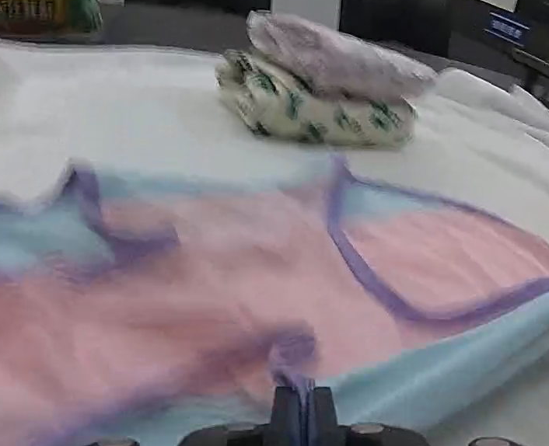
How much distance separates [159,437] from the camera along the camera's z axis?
20.4 centimetres

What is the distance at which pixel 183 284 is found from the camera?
0.942ft

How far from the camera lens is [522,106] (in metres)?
0.88

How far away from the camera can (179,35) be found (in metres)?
0.85

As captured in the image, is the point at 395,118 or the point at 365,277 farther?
the point at 395,118

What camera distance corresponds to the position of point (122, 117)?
1.583 feet

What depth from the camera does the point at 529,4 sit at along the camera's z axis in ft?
10.11

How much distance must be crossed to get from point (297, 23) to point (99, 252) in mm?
323

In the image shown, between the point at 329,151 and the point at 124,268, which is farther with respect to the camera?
the point at 329,151

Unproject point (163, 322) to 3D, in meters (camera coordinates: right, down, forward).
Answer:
(-0.050, 0.045, 0.257)

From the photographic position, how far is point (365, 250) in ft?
1.25

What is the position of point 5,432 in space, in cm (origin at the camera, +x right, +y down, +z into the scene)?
(-10.0, 7.5, 18.7)

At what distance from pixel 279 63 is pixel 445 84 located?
474 millimetres

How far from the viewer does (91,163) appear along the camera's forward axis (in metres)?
0.40

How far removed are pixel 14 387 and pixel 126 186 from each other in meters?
0.18

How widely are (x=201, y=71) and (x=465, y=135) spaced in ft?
1.12

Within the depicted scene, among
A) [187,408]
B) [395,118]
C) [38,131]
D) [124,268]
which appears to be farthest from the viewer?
[395,118]

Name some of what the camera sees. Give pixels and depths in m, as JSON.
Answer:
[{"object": "white blanket", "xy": [116, 106], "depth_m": 0.506}]
